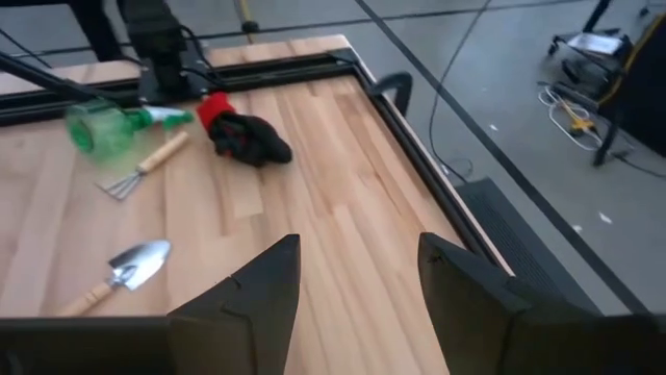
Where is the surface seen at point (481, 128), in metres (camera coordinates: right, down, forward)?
(0.909, -0.366, 2.017)

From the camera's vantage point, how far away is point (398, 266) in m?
0.441

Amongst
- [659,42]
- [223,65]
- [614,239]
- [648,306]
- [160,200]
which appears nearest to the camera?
[160,200]

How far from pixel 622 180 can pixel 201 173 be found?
7.012 feet

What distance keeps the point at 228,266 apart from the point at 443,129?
71.76 inches

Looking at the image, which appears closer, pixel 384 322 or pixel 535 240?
pixel 384 322

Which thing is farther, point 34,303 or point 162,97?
point 162,97

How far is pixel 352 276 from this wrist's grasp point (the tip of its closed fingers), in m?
0.333

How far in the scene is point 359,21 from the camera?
2898mm

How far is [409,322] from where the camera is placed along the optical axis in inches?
15.50

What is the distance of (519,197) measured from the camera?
1.671 m

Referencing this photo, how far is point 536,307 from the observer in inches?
2.41

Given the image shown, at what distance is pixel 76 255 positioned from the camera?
0.434 m

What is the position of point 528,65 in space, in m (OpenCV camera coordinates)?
(1.486, -0.934, 2.505)

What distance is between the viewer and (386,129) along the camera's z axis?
2.025 feet

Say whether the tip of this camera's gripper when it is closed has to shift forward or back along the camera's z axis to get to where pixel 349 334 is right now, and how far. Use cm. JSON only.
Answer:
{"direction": "forward", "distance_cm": 27.3}

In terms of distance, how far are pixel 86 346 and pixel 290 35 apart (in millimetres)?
2965

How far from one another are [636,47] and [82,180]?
2528 millimetres

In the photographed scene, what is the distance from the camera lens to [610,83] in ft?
6.708

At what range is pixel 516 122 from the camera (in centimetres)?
206.0

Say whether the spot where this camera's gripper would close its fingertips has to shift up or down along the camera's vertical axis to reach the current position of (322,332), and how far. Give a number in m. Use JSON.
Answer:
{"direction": "down", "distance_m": 0.145}

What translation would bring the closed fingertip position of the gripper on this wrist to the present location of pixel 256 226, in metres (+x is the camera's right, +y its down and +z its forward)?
(-0.114, 0.033, 0.363)

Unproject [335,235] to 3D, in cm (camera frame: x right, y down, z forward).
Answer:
(0.8, 6.4, 46.7)

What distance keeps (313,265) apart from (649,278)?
1695mm

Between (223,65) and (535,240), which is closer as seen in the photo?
(535,240)

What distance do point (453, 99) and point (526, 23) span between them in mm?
1510

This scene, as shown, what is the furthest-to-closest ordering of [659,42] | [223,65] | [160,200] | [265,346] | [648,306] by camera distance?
1. [659,42]
2. [648,306]
3. [223,65]
4. [160,200]
5. [265,346]
